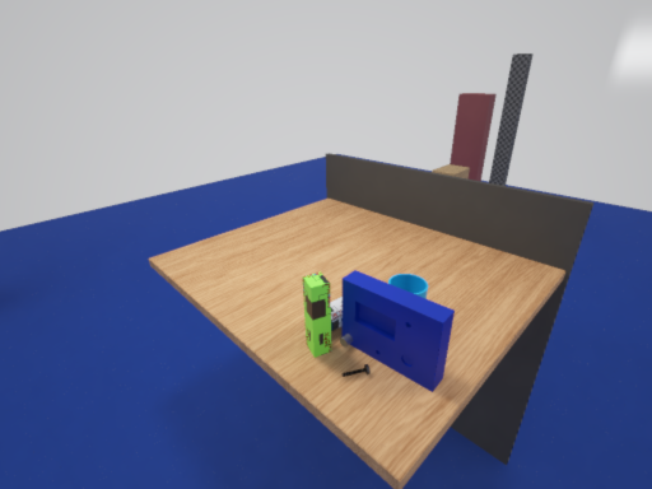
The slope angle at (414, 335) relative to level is 90°.
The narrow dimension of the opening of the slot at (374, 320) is 4.9 centimeters.
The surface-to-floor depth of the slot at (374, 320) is 1.5 centimeters.
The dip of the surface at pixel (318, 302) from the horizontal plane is 89°.
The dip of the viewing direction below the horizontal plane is 26°.
